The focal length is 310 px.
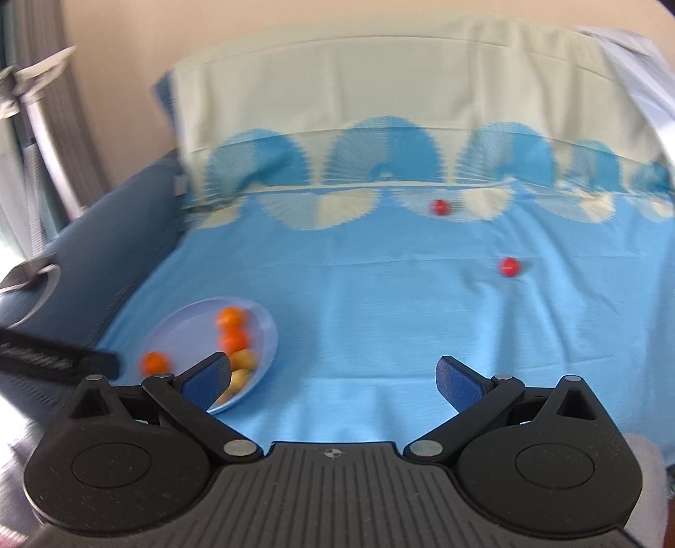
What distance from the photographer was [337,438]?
0.924 ft

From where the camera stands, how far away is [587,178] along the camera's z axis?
567 millimetres

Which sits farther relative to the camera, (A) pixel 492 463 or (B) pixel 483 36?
(B) pixel 483 36

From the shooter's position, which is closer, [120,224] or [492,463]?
[492,463]

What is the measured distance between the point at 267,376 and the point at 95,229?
1.363 ft

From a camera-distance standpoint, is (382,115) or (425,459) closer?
(425,459)

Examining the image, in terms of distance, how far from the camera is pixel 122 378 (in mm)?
361

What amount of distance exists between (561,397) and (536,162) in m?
0.714

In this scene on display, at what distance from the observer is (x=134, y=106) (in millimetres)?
742

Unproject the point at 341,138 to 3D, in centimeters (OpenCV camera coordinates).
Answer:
(1.4, -31.0, 63.1)

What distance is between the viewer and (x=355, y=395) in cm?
31.7

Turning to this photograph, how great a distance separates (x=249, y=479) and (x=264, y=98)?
715 millimetres

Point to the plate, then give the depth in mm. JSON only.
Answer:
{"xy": [190, 316], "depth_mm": 426}

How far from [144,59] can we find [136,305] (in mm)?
767

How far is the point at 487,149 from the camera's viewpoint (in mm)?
602

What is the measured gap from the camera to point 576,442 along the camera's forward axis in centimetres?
4.8

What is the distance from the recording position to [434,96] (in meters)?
0.568

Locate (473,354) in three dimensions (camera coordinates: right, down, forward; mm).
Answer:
(159, 81, 329)
